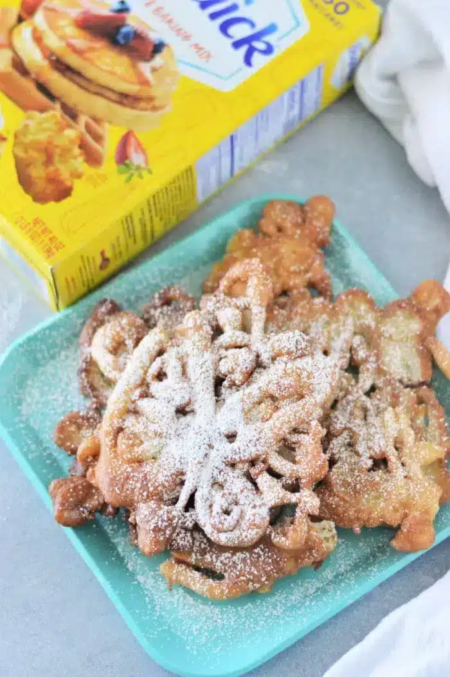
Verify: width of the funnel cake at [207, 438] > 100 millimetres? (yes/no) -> yes
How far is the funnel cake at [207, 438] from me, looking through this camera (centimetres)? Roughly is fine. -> roughly 70 centimetres
